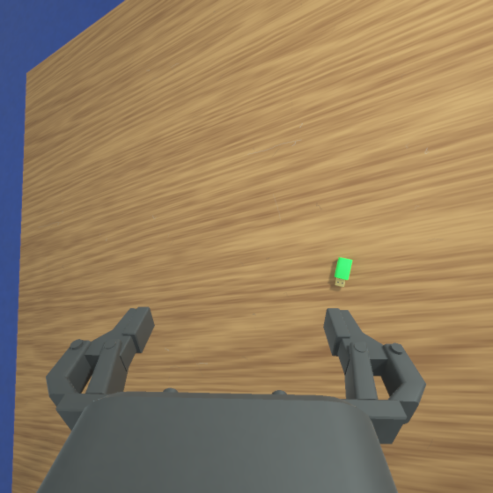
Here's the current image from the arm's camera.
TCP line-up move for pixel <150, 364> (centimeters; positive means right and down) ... [-11.2, 16.7]
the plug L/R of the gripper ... right
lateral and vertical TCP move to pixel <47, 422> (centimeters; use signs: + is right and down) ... [-27.9, 28.9]
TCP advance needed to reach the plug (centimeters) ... 8.4
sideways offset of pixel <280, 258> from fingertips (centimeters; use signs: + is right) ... 3.5
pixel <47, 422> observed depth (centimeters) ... 34.5
